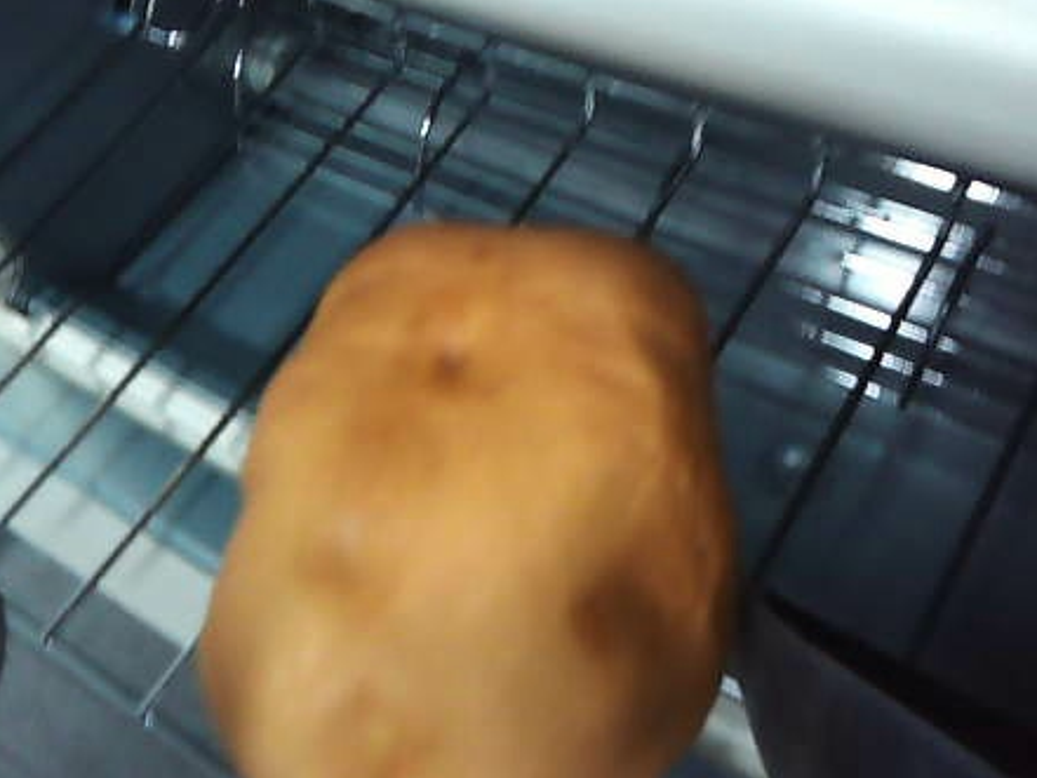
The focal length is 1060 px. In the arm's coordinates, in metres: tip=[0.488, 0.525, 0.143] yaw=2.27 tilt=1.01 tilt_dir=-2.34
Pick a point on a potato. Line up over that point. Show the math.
Potato: at (476, 551)
Where the gripper would land: (387, 607)
Gap right in the image: about 0.013 m
Gap up in the image: about -0.005 m, ignoring height (the point only appears above the landing spot because of the viewpoint)
Image right, in the arm's axes = (cos(yaw), sin(yaw)) = (cos(2.27), sin(2.27)) = (-0.644, 0.765)
Image up, in the arm's axes = (-sin(yaw), cos(yaw)) = (-0.765, -0.644)
Move = gap right * image right + gap up * image up = 0.013 * (-0.644, 0.765) + (-0.005) * (-0.765, -0.644) = (-0.005, 0.013) m
Target = tip + move = (0.488, 0.525) + (-0.005, 0.013) = (0.483, 0.538) m
Length of the move = sqrt((-0.005)^2 + 0.013^2) = 0.014 m
Lined up before moving (within 0.02 m)? 0.014 < 0.02, so yes
